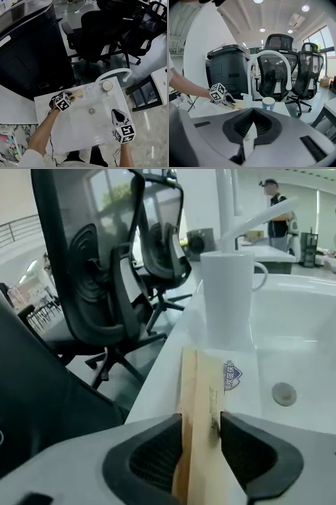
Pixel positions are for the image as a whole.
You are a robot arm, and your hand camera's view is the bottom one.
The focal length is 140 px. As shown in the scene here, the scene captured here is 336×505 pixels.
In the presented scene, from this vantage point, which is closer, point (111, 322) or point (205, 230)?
point (111, 322)

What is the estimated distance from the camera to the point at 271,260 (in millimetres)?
595

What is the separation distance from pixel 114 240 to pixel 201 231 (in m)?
3.609

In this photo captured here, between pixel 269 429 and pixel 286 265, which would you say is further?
pixel 286 265

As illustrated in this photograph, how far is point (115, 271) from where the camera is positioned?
446mm

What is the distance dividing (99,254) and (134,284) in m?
0.174

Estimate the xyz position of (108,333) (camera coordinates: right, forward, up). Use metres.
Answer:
(-0.213, 0.480, 0.013)

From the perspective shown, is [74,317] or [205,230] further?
[205,230]

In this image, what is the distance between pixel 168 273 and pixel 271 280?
2.225 ft

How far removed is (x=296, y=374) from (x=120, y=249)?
2.111 feet

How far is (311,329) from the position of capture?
0.840 ft

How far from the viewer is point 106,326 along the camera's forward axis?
498mm

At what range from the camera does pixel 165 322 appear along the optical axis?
4.201 ft

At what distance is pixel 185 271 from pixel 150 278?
0.910 ft

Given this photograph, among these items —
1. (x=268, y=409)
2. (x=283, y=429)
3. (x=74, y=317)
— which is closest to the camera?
(x=283, y=429)

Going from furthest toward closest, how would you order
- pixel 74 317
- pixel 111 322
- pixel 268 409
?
pixel 111 322, pixel 74 317, pixel 268 409

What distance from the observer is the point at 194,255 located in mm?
3546

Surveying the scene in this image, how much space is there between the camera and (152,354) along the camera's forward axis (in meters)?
1.013

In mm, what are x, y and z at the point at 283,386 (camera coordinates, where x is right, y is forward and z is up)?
(261, 229, -112)

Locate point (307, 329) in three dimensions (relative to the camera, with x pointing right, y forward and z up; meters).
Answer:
(0.386, 0.262, 0.029)

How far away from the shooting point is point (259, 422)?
70 mm

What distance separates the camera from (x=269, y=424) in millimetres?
63

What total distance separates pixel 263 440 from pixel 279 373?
0.301 meters
